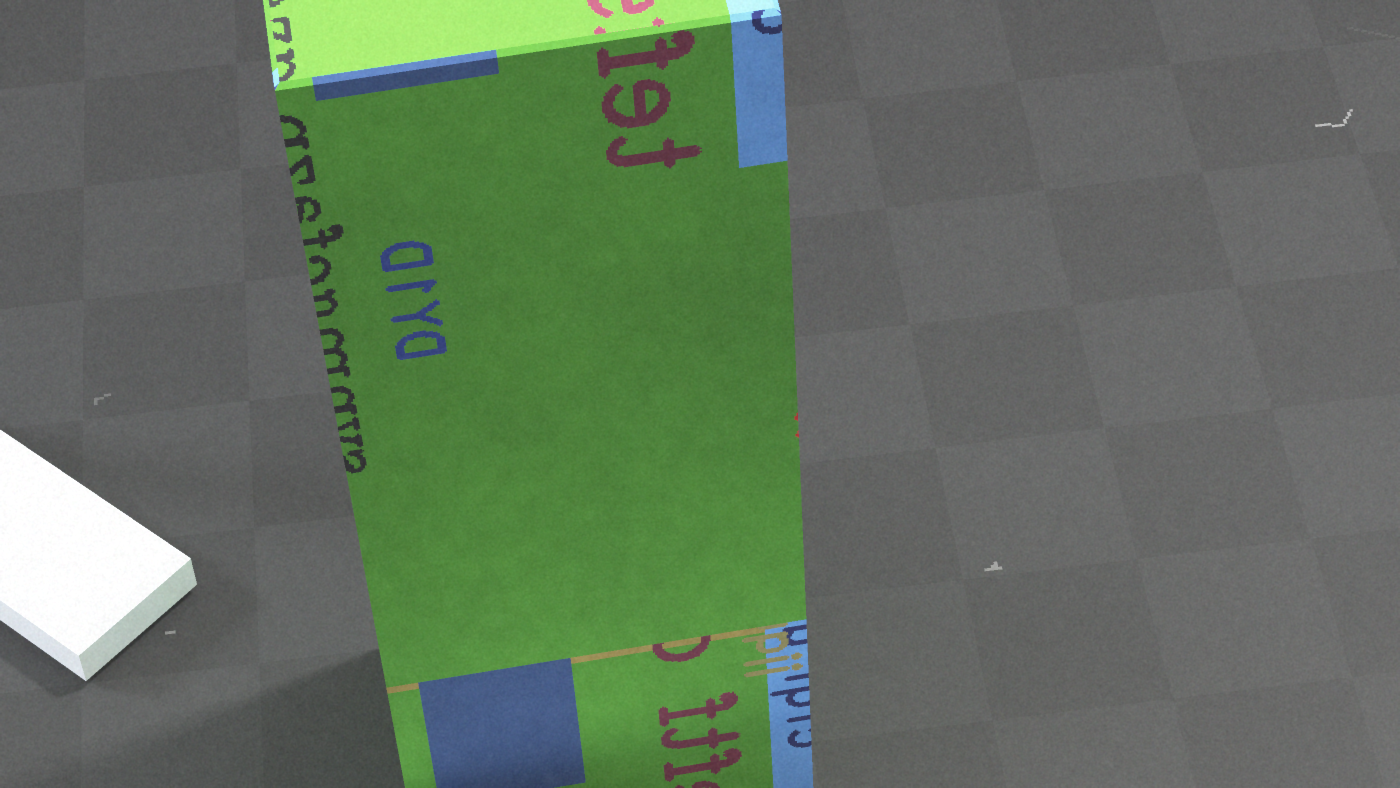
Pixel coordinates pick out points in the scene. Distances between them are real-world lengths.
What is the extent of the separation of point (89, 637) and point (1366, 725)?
0.24 m

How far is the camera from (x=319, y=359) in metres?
0.74

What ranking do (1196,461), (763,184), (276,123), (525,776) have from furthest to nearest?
1. (276,123)
2. (1196,461)
3. (525,776)
4. (763,184)

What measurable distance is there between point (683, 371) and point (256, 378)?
8.18 inches

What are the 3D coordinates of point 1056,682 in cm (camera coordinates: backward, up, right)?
(-67.6, -5.5, 6.8)

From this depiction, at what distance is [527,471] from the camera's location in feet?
1.84

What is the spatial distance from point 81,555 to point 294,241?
0.10 meters

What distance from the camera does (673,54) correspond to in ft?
1.65

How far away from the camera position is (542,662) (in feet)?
1.96

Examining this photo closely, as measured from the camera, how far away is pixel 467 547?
57.2 cm

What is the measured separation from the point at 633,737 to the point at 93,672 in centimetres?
12.5

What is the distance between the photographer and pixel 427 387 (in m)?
0.54

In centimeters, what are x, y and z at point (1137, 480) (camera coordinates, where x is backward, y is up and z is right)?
(-70.8, -1.7, 8.7)

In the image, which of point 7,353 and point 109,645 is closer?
point 109,645

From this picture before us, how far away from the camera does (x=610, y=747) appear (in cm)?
61.8

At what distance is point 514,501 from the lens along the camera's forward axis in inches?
22.28

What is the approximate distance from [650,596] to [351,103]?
0.12 m

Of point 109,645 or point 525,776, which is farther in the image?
point 109,645

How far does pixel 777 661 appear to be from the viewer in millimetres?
608

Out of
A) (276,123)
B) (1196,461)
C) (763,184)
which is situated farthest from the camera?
(276,123)

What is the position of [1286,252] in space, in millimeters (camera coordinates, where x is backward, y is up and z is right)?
(-748, 30, 123)

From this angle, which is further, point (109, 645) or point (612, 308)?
point (109, 645)

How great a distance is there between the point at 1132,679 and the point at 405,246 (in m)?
0.21
